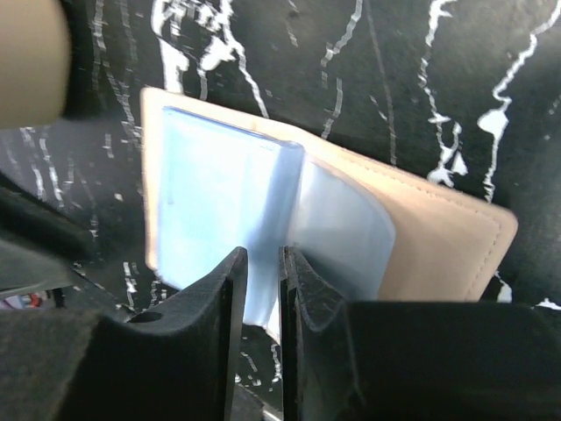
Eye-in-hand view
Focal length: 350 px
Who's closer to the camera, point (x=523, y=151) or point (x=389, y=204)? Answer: point (x=523, y=151)
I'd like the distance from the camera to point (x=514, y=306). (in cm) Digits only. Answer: 3.4
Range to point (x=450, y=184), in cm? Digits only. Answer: 11.1
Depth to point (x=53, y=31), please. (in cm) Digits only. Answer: 19.4
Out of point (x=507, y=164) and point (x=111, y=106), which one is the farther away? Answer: point (x=111, y=106)
